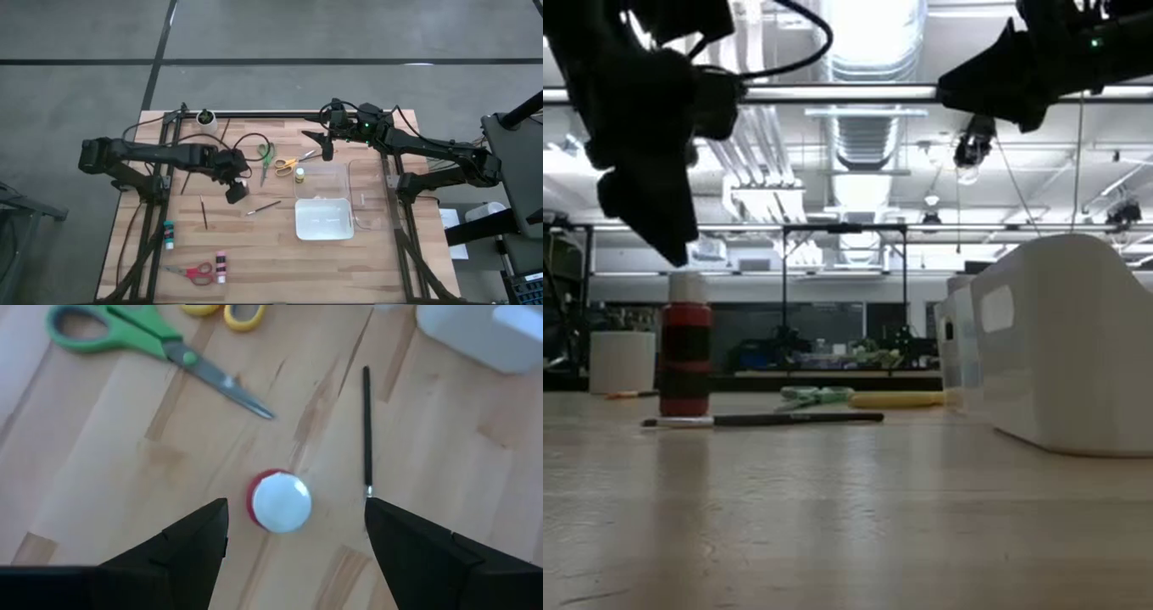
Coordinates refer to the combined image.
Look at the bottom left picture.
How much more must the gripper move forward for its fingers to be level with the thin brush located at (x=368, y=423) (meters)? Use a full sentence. The thin brush located at (x=368, y=423) lies ahead of the gripper tips, along the gripper axis, by 0.140 m.
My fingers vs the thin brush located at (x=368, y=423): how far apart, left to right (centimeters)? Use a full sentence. Measured sideways from the fingers, the position of the thin brush located at (x=368, y=423) is 7.1 cm to the right.
